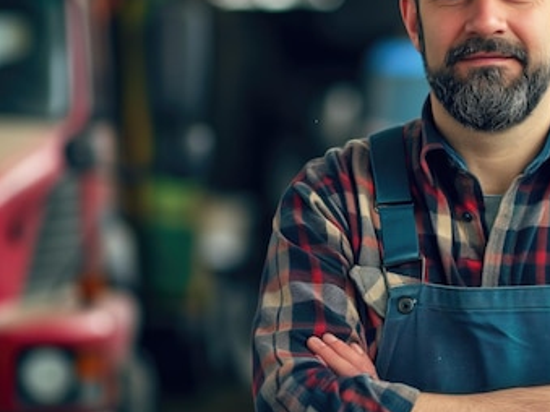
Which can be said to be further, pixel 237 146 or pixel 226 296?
pixel 237 146

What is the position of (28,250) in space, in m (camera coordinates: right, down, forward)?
(-0.91, 0.17, 5.10)

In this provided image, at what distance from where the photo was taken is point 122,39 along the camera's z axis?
8157 millimetres

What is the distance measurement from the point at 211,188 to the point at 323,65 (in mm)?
4559

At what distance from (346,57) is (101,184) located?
12.3 meters

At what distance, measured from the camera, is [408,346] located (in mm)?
1889

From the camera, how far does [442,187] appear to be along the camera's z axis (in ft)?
6.45

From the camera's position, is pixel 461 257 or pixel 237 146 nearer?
pixel 461 257

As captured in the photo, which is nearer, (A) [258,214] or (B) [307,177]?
(B) [307,177]

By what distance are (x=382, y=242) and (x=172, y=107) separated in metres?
3.96

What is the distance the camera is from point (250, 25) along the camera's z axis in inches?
657

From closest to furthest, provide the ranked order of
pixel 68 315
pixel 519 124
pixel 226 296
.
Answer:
pixel 519 124, pixel 68 315, pixel 226 296

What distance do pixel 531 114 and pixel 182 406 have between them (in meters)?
7.62

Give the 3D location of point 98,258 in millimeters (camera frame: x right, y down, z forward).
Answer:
(-737, 220, 5720)

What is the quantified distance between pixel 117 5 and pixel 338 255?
5971mm

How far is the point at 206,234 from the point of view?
1059 cm

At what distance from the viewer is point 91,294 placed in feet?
16.8

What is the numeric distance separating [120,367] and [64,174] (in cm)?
78

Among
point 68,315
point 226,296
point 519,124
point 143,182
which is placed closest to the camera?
point 519,124

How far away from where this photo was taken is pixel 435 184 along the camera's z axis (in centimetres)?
196

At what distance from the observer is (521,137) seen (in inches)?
75.8

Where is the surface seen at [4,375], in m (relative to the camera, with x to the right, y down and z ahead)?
(-0.93, 0.58, 4.72)

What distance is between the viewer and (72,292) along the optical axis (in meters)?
5.38
